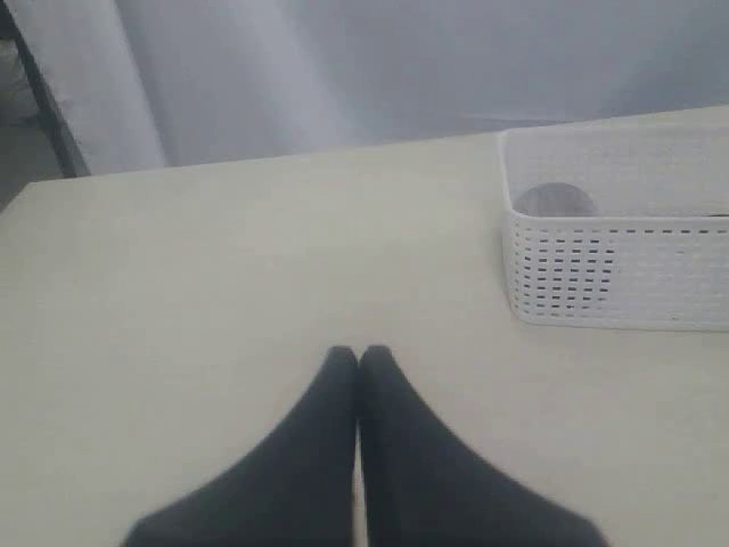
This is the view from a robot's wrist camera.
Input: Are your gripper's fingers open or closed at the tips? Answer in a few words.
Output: Closed, or very nearly so
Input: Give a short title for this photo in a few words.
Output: White basket on a pale table
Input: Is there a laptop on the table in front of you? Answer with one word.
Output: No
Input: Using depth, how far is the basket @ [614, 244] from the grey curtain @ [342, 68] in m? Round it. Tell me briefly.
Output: Close to 0.60m.
